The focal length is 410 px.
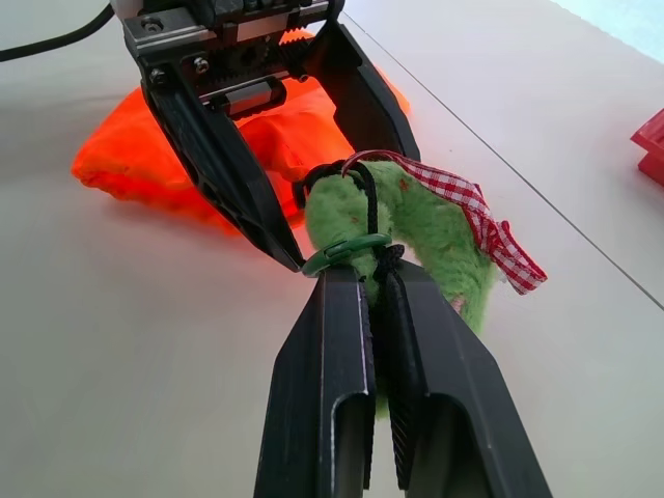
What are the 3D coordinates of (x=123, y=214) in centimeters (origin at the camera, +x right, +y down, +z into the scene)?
(-10.3, -1.8, 20.7)

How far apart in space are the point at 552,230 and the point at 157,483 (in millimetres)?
250

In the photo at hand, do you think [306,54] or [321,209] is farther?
[306,54]

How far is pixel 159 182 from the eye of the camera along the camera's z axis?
189 mm

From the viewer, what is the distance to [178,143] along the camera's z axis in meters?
0.13

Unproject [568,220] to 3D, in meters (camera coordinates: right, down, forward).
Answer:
(0.158, -0.019, 0.267)

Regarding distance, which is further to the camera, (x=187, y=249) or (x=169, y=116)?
(x=187, y=249)

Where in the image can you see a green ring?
(347, 253)

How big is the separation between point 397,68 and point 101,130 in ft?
0.87

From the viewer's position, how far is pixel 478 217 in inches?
4.25

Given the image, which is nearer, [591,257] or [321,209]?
[321,209]

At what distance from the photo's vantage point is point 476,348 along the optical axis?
66mm

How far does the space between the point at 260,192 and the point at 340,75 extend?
0.203 ft

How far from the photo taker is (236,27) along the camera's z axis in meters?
0.13

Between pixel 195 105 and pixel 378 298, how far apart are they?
0.08 meters

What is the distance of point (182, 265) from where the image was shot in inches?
7.59

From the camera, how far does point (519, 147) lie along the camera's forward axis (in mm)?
312

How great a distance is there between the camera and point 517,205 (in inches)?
10.51
